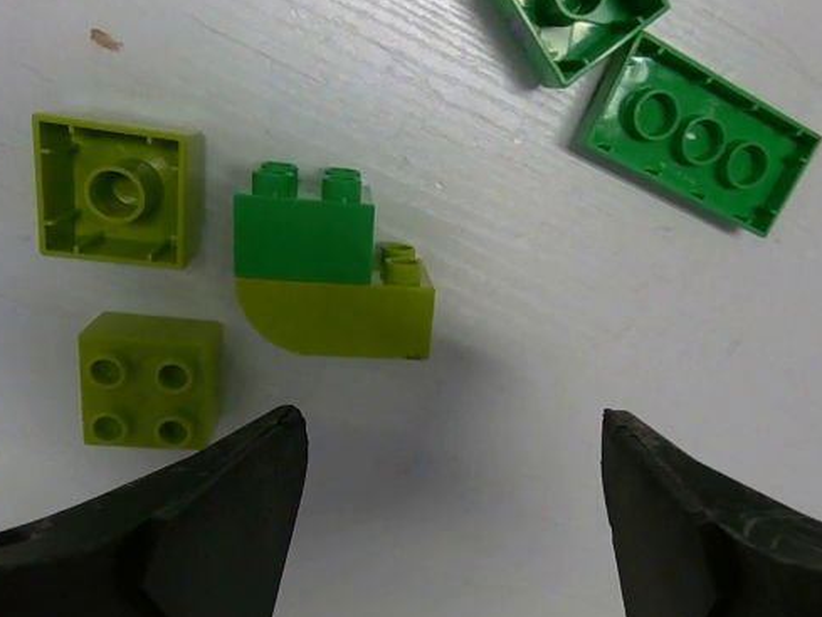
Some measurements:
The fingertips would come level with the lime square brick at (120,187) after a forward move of 4.6 cm.
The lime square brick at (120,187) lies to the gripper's left.
